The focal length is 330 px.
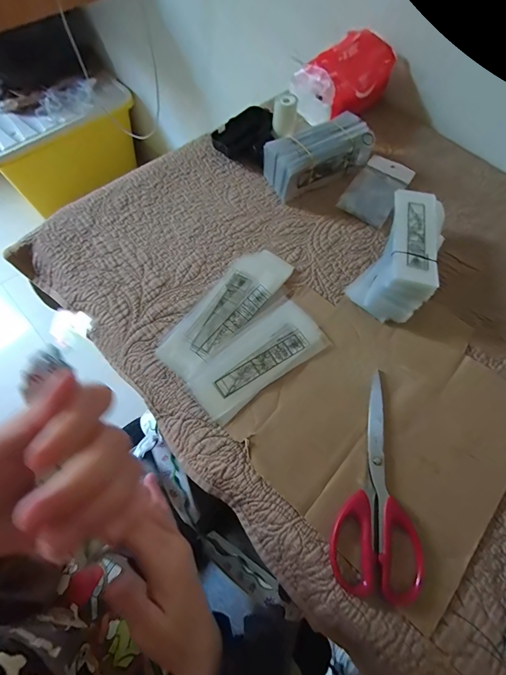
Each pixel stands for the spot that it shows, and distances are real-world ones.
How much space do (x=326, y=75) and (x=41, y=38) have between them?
1014 mm

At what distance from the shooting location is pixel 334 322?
38.9 centimetres

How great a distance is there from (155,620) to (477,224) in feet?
1.886

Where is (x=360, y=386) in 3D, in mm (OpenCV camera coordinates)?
(116, 53, 354)

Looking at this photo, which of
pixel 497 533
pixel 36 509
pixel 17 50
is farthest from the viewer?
pixel 17 50

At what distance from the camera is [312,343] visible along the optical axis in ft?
1.219

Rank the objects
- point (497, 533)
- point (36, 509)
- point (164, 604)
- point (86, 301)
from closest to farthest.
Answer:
1. point (36, 509)
2. point (164, 604)
3. point (497, 533)
4. point (86, 301)

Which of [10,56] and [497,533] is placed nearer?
[497,533]

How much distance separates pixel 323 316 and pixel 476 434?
0.198m

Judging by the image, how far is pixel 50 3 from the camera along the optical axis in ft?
2.766

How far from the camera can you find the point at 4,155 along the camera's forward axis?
1079 millimetres

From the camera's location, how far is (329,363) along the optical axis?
1.190ft

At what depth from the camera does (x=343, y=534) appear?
29.8 cm

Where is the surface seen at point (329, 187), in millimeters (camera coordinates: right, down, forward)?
(111, -218, 479)

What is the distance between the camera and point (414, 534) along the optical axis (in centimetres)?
29.5

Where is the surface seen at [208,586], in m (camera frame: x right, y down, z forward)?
(-0.054, 0.302, 0.399)

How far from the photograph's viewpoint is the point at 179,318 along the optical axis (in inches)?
15.09

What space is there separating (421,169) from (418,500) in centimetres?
47.2

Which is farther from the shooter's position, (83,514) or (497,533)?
(497,533)

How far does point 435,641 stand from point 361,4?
100.8cm

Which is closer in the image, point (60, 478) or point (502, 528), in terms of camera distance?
point (60, 478)

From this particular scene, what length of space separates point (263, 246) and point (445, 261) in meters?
0.245

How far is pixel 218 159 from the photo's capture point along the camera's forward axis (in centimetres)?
50.1
